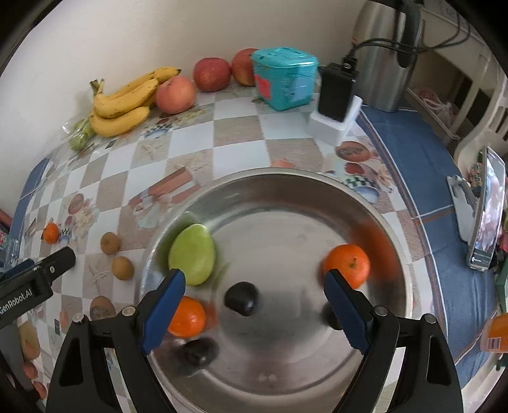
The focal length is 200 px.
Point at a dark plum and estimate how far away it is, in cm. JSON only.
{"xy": [242, 299], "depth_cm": 14.2}
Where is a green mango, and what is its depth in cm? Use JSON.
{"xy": [192, 254], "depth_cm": 15.0}
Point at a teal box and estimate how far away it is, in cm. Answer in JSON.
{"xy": [283, 78], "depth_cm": 21.0}
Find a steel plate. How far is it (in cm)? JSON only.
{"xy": [285, 218], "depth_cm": 18.8}
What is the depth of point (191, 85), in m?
0.260
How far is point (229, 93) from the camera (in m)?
0.304
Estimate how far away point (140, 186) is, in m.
0.227
